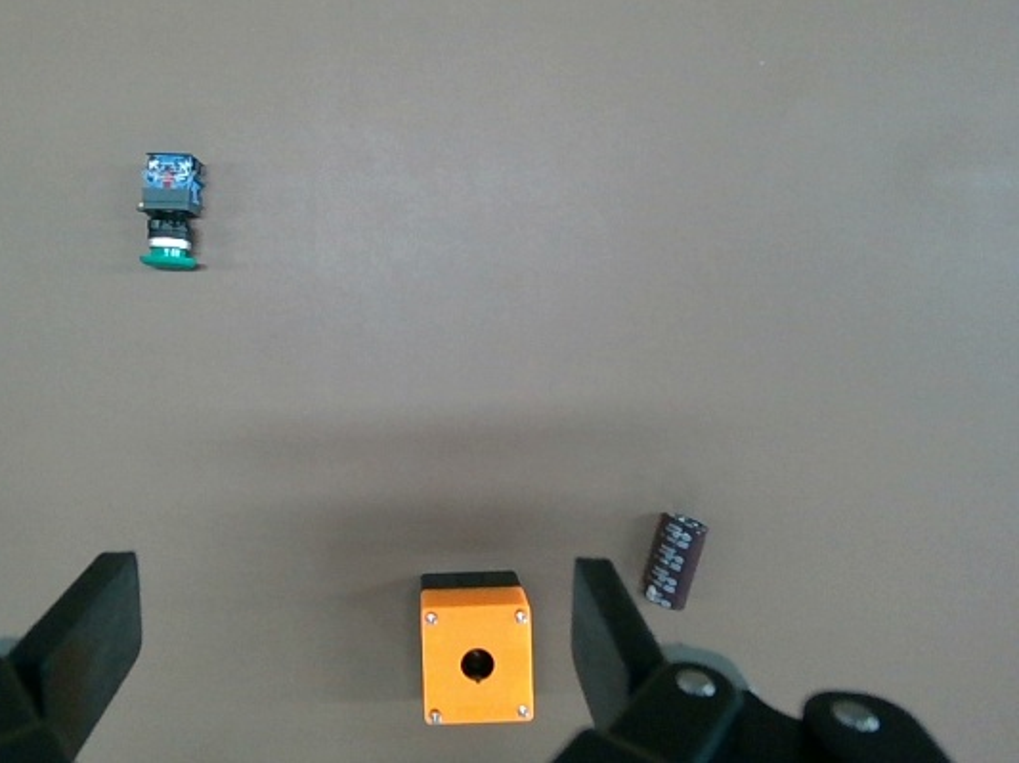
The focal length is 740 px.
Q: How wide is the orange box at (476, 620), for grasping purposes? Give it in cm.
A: ~7 cm.
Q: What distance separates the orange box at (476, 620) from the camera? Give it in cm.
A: ~49 cm.
